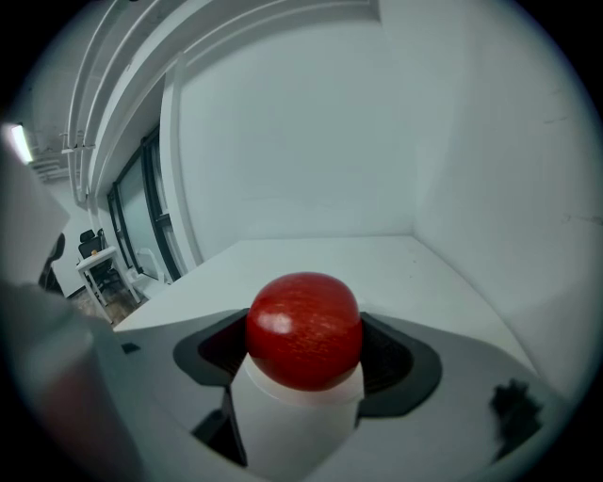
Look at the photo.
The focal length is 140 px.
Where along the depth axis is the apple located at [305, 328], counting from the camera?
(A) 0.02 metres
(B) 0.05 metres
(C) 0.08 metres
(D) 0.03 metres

C

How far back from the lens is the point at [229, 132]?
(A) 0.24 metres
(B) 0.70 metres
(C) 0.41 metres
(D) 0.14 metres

C

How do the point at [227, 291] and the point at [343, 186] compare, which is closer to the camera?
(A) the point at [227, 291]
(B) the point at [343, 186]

A

